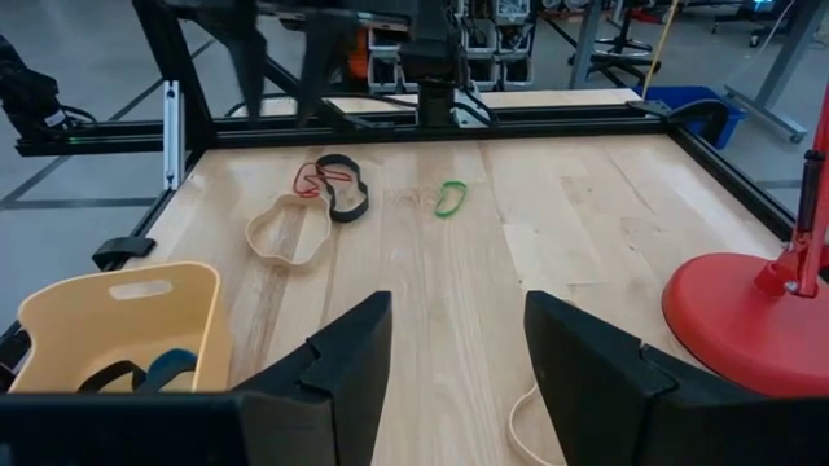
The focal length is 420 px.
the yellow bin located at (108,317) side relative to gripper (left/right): left
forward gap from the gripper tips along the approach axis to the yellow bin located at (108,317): 19.6 centimetres
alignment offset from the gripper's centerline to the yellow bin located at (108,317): left 26.2 centimetres, down 12.6 centimetres
